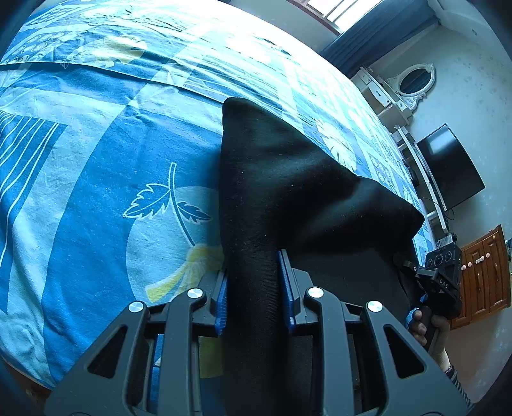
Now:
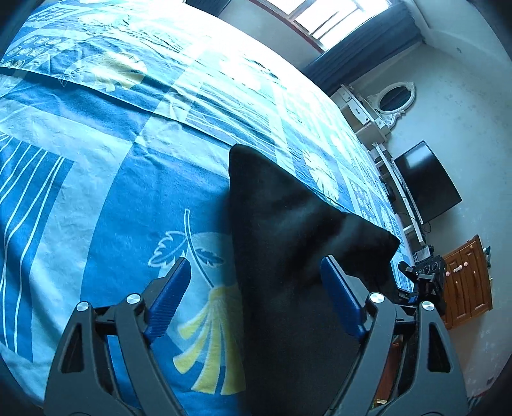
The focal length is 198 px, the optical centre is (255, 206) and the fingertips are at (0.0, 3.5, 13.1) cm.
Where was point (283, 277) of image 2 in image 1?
[270, 235]
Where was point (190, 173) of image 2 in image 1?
[182, 130]
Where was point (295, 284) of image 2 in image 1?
[286, 246]
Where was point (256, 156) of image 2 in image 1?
[247, 105]
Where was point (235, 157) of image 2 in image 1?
[227, 110]
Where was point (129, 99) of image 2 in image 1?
[126, 71]
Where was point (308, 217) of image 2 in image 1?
[307, 168]
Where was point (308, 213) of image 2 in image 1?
[308, 164]
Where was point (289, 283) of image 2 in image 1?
[278, 244]
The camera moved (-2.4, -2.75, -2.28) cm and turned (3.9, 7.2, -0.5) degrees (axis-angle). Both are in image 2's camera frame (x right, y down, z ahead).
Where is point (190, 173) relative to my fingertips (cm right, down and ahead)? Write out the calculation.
Match in image 1: (182, 130)
Lens distortion: too large to triangulate
Depth by eye ≈ 17.9 cm
Right of the camera ≈ -6.1 cm
Down from the camera ≈ -3.2 cm
Offset = (right, down, depth) - fingertips = (-6.1, -3.2, 17.9) - (0.0, 3.5, 13.1) = (-6.1, -6.7, 4.8) cm
Between the fingers? no
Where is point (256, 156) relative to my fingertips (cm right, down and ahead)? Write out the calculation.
Match in image 1: (247, 105)
Lens distortion: too large to triangulate
Depth by eye ≈ 18.5 cm
Right of the camera = (x - centre x) × depth / focal length = (256 - 255) × 18.5 / 198 = 0.1 cm
Down from the camera = (y - centre y) × depth / focal length = (156 - 206) × 18.5 / 198 = -4.7 cm
Offset = (right, down, depth) - fingertips = (0.1, -4.7, 18.5) - (0.0, 3.5, 13.1) = (0.1, -8.2, 5.4) cm
Between the fingers? no
